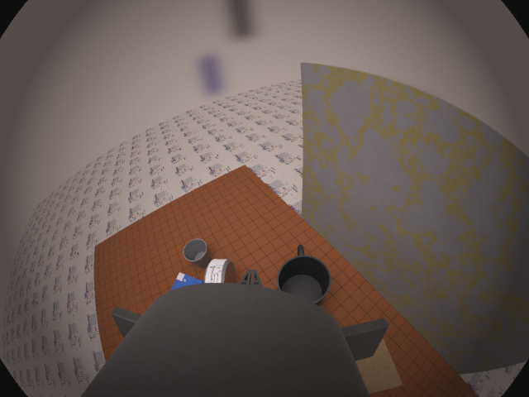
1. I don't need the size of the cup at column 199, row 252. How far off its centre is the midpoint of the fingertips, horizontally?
19.5 cm
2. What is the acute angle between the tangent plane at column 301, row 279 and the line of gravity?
90 degrees
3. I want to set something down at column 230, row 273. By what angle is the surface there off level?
90 degrees
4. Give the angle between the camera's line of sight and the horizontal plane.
45 degrees
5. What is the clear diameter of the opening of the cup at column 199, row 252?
5.0 cm
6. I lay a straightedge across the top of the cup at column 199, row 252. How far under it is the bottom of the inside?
4.2 cm
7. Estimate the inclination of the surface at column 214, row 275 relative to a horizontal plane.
5 degrees
